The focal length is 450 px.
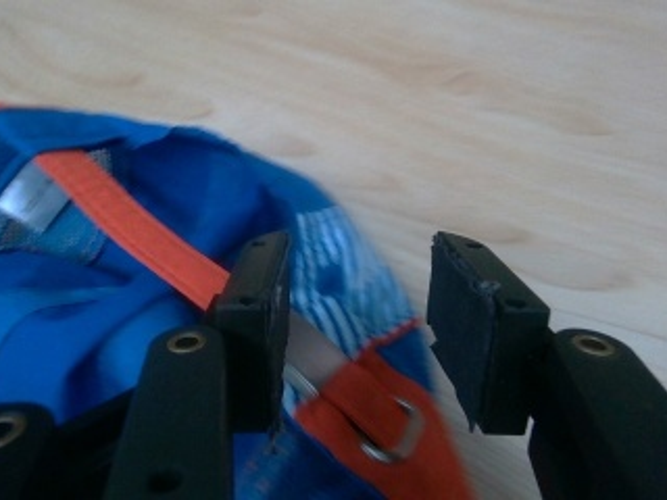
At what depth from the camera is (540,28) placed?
20.2 centimetres

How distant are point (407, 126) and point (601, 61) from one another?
0.287ft

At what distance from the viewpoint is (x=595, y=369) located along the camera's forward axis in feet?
0.21

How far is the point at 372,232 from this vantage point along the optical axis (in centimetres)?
15.9

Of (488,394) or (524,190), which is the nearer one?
(488,394)

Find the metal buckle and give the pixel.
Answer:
[407, 438]

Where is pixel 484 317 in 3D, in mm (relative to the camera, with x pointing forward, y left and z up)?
(78, -26, -11)

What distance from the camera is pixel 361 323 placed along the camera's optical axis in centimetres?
12.8

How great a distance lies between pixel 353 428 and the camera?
113mm

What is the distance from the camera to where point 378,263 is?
0.491 ft

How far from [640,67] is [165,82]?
20.0cm

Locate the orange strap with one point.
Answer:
[126, 223]

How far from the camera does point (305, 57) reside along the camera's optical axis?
20.1 cm

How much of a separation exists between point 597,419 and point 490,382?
0.02 m

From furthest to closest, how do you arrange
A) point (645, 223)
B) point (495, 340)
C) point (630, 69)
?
point (630, 69)
point (645, 223)
point (495, 340)

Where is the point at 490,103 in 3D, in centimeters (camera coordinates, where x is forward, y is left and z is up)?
(18.3, -6.3, 5.9)

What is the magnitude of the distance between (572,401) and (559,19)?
0.20 meters

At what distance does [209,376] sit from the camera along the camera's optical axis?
0.204ft

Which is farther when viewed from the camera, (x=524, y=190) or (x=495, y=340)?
(x=524, y=190)
